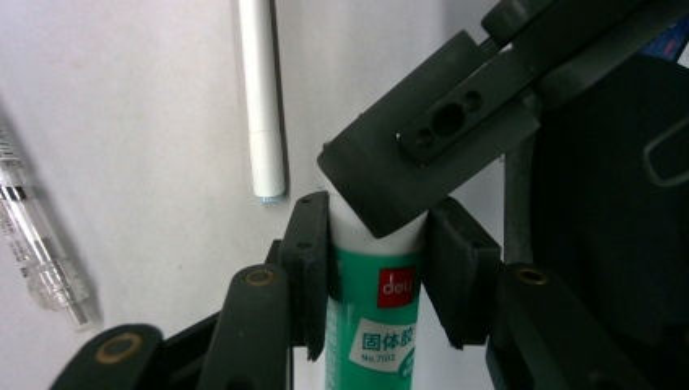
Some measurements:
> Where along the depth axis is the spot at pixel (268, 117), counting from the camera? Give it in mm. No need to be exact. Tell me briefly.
Roughly 145 mm from the viewpoint.
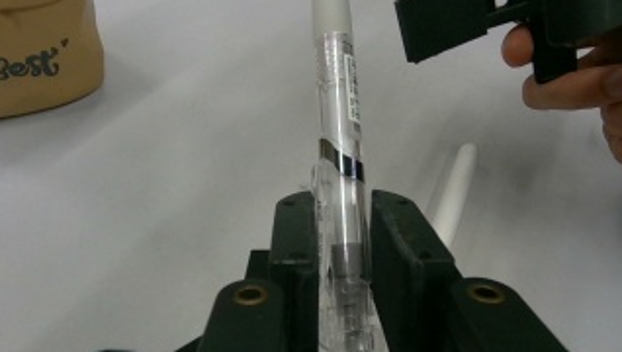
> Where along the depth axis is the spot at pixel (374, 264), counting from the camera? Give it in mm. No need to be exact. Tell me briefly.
Roughly 88 mm from the viewpoint.
